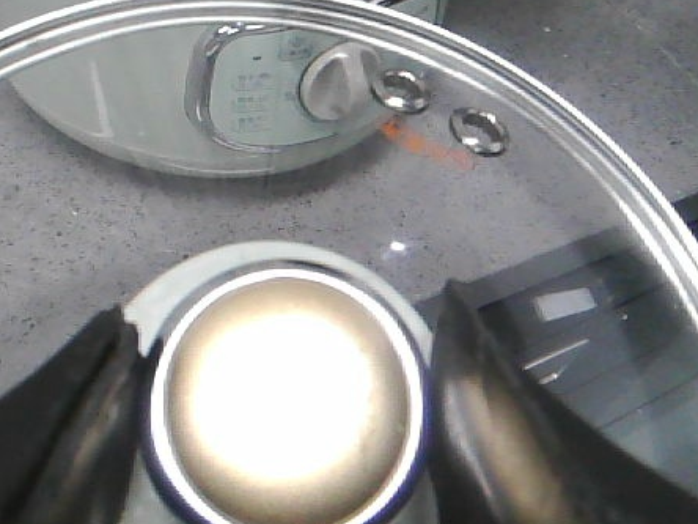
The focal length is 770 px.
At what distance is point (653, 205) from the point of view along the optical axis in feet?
0.649

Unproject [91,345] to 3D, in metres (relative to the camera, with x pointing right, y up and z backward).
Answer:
(-0.034, -0.011, -0.101)

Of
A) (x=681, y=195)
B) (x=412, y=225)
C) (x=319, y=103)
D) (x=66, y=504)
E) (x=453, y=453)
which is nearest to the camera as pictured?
(x=66, y=504)

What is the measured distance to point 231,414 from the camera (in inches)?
4.27

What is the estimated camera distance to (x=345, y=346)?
11.5cm

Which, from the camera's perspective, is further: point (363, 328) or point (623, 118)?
point (623, 118)

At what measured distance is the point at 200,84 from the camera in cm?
31.2

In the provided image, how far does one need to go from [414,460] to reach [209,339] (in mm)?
33

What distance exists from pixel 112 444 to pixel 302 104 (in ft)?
0.801

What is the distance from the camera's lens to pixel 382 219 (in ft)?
1.297

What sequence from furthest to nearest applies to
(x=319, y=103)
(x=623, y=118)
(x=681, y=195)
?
(x=623, y=118)
(x=681, y=195)
(x=319, y=103)

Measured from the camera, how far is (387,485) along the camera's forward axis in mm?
107

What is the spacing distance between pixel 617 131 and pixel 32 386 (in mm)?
426

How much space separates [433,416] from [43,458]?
0.055 m

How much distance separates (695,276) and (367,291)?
0.361 feet

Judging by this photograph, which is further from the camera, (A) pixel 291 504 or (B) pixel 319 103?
(B) pixel 319 103

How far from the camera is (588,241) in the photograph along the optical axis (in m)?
0.414

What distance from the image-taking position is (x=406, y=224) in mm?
396

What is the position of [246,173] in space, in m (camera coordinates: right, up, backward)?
(-0.050, 0.043, -0.372)

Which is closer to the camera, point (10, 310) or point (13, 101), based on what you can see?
point (10, 310)

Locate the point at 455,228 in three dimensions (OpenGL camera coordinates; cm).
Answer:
(5.4, 1.7, -39.9)

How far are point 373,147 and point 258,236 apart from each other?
8.9cm

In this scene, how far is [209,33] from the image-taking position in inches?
11.56
